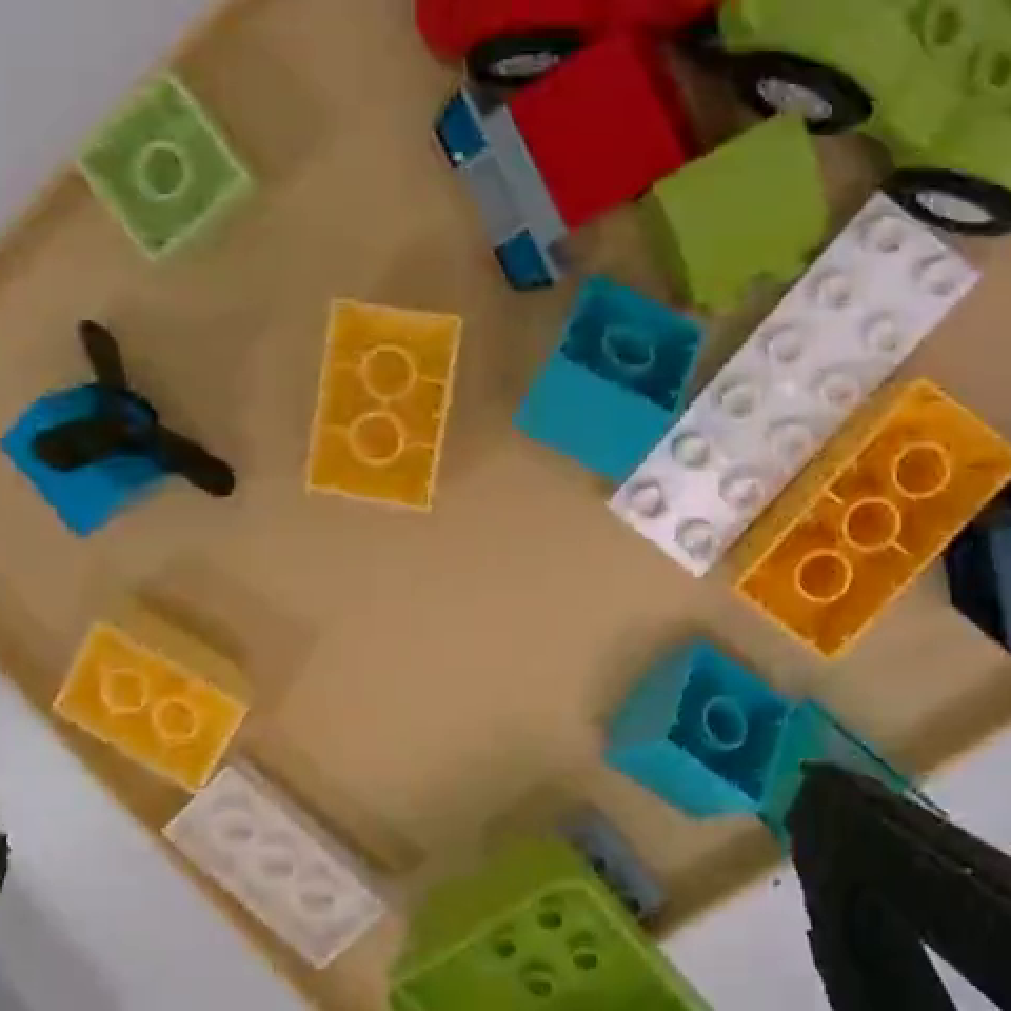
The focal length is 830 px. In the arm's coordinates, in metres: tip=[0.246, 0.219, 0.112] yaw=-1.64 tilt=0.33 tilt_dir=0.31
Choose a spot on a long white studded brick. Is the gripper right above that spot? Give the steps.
Long white studded brick: pixel (793, 378)
Spot straight below the gripper: (461, 562)
Error right in the picture ≈ 0.083 m
Error up in the picture ≈ 0.051 m
Picture right, in the arm's axes = (cos(yaw), sin(yaw)) = (cos(-1.64), sin(-1.64)) = (-0.069, -0.998)
Picture up, in the arm's axes = (-sin(yaw), cos(yaw)) = (0.998, -0.069)
Move = error right × picture right + error up × picture up = 0.083 × (-0.069, -0.998) + 0.051 × (0.998, -0.069) = (0.045, -0.086) m
Target = tip + move = (0.246, 0.219) + (0.045, -0.086) = (0.291, 0.133) m
Length of the move = √(0.045² + (-0.086)²) = 0.097 m
Lined up (within 0.02 m)? 0.097 ≥ 0.02, so no
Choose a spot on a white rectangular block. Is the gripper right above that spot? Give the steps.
White rectangular block: pixel (274, 860)
Spot straight below the gripper: (461, 562)
Error right in the picture ≈ -0.056 m
Error up in the picture ≈ -0.092 m
Picture right, in the arm's axes = (cos(yaw), sin(yaw)) = (cos(-1.64), sin(-1.64)) = (-0.069, -0.998)
Picture up, in the arm's axes = (-sin(yaw), cos(yaw)) = (0.998, -0.069)
Move = error right × picture right + error up × picture up = -0.056 × (-0.069, -0.998) + (-0.092) × (0.998, -0.069) = (-0.088, 0.062) m
Target = tip + move = (0.246, 0.219) + (-0.088, 0.062) = (0.158, 0.281) m
Length of the move = √((-0.088)² + 0.062²) = 0.108 m
Lined up (within 0.02 m)? 0.108 ≥ 0.02, so no
